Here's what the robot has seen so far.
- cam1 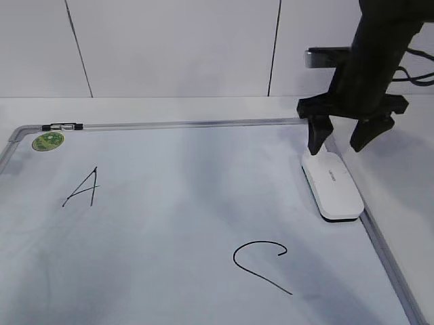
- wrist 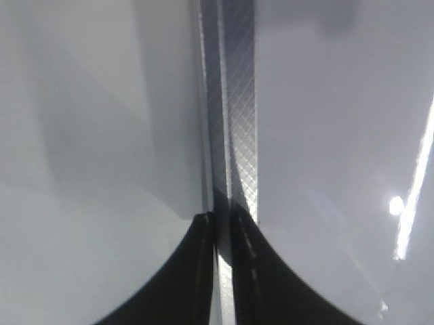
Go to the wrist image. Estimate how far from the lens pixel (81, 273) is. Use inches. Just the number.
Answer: 4.9
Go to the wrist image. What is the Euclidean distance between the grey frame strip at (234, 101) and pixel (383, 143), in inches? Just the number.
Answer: 2.4
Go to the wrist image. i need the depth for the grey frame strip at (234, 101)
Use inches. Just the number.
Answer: 4.3
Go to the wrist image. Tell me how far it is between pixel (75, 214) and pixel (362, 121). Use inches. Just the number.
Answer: 4.2
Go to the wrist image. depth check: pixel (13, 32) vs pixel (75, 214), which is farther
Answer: pixel (75, 214)
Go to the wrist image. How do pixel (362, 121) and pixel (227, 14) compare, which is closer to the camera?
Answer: pixel (227, 14)
